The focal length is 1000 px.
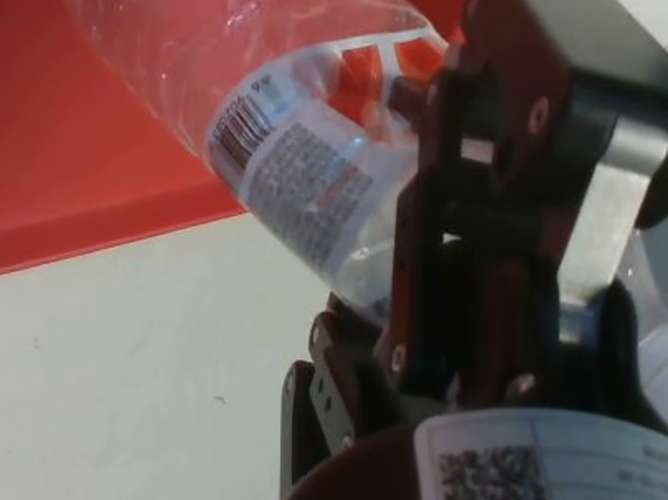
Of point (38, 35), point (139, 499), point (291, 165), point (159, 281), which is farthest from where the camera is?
point (139, 499)

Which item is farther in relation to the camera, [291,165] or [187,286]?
[187,286]

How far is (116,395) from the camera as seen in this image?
49.2 cm

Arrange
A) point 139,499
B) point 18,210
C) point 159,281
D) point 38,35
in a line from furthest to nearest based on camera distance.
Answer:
point 139,499 → point 159,281 → point 18,210 → point 38,35

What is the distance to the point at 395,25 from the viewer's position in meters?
0.228

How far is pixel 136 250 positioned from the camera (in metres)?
0.431

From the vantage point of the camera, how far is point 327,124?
0.215 metres

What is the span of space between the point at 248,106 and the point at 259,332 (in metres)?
0.326

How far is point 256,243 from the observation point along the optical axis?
1.587 feet

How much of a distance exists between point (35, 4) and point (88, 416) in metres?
0.236

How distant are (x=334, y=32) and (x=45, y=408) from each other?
0.981 ft

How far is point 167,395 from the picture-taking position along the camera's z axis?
522 millimetres

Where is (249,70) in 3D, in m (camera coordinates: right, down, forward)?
(-0.019, -0.040, 0.226)

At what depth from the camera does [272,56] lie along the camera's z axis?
0.225 meters

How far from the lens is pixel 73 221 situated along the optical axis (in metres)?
0.384

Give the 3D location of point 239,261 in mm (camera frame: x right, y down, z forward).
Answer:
(-46, 6, 486)

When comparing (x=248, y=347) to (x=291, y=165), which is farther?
(x=248, y=347)

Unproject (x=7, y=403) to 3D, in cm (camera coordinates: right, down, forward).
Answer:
(-14.6, 6.9, 44.2)

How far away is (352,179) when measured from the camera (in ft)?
0.679

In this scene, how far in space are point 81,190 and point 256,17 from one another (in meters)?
0.175

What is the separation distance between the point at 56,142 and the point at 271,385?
0.857 ft

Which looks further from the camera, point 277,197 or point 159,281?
point 159,281

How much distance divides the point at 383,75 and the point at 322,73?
0.013 meters
